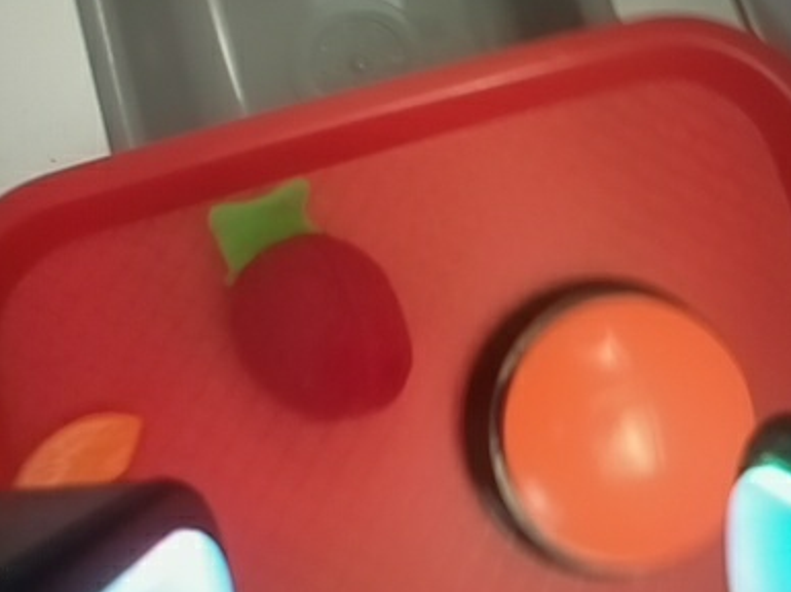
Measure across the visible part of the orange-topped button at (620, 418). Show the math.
True span ≈ 7.6 cm
Edge pixels: (572, 567), (660, 297)
Span in the image = √((660 - 572)² + (567 - 297)²) = 284 px
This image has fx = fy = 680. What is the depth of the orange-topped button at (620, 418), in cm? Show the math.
Depth = focal length × true span / span in the image = 680 × 7.6 / 284 = 18.2 cm
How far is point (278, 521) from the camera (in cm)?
19.9
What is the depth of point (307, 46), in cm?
27.9
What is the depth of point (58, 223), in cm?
19.7
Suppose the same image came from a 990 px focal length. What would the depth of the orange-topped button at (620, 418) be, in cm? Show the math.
Depth = focal length × true span / span in the image = 990 × 7.6 / 284 = 26.5 cm
